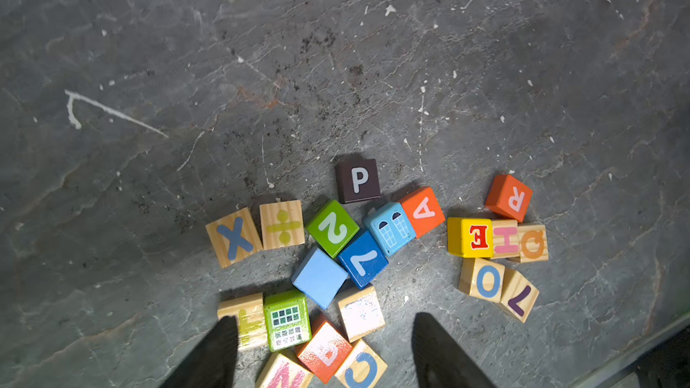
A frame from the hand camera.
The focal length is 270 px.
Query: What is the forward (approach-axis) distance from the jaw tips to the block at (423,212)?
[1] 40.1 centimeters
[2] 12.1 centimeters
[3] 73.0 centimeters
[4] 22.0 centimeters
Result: 2
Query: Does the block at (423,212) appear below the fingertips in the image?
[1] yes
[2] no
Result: 2
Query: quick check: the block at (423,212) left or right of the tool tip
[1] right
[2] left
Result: 1
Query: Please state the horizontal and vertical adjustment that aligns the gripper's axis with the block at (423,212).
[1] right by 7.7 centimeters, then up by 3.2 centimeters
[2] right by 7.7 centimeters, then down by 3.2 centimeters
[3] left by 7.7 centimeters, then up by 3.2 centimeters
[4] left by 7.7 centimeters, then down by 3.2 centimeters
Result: 2
